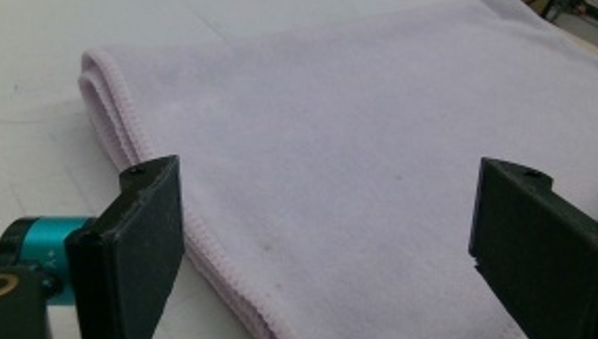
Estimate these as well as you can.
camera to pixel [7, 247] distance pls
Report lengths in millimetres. 71
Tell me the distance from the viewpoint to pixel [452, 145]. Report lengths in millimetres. 253
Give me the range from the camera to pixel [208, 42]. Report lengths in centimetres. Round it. 26
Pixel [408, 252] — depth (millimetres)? 186
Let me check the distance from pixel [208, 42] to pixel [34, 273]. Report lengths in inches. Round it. 9
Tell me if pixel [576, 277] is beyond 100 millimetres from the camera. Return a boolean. False
